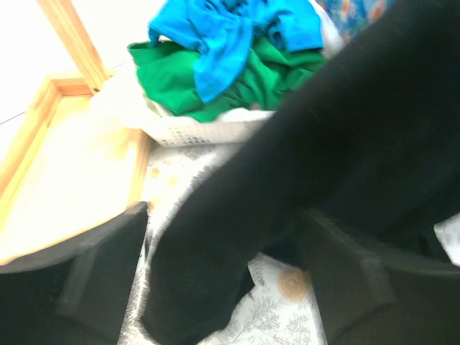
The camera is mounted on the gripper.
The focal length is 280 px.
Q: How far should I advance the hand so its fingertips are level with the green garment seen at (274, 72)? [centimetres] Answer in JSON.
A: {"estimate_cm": 27.2}
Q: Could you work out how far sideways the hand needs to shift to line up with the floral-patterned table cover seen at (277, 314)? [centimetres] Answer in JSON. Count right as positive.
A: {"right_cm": 6.7}
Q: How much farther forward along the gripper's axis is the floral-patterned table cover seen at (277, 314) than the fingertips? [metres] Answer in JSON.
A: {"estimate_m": 0.008}
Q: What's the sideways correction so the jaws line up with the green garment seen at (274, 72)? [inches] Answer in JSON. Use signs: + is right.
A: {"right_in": 2.7}
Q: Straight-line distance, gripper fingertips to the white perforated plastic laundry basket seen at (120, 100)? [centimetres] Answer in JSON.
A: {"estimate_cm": 33.5}
